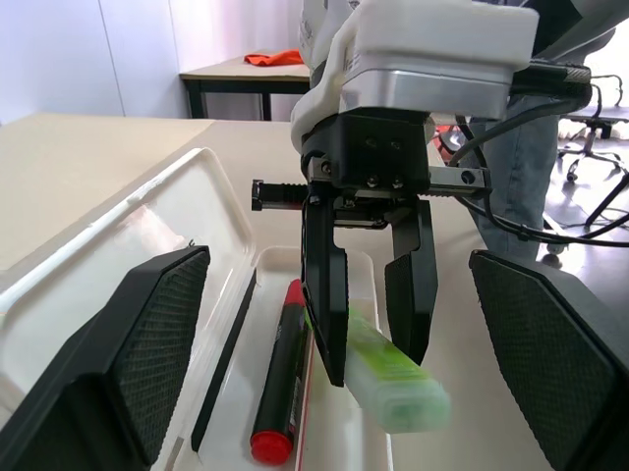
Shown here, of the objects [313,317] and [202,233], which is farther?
[202,233]

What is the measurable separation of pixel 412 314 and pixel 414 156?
57 millimetres

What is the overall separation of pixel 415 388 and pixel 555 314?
0.06m

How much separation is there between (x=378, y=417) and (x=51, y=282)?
12.2 centimetres

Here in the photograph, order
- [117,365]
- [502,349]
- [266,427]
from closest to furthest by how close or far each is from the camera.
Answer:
[117,365] < [502,349] < [266,427]

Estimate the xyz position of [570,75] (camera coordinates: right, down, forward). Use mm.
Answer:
(75, -48, 112)

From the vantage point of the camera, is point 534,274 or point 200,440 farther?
point 200,440

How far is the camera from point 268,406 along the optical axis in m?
0.17

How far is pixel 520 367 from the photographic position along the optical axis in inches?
3.05

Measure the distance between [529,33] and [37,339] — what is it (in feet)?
0.56

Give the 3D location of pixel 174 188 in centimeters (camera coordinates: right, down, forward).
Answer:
(-8.2, -2.9, 22.8)

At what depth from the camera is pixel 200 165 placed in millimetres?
261

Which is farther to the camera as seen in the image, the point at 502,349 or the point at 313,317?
the point at 313,317

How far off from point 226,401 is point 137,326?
149 millimetres

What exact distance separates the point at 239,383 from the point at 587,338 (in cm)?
17.7

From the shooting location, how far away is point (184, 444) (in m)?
0.17

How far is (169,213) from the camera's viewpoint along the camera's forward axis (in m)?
0.22

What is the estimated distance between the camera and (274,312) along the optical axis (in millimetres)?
257

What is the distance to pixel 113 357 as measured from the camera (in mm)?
57

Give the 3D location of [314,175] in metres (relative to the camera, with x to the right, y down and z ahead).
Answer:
(0.000, -0.024, 0.147)

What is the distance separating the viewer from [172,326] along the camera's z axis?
77 mm

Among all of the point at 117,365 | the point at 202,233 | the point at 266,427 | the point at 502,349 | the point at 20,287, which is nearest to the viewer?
the point at 117,365

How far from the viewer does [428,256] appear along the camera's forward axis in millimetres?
149
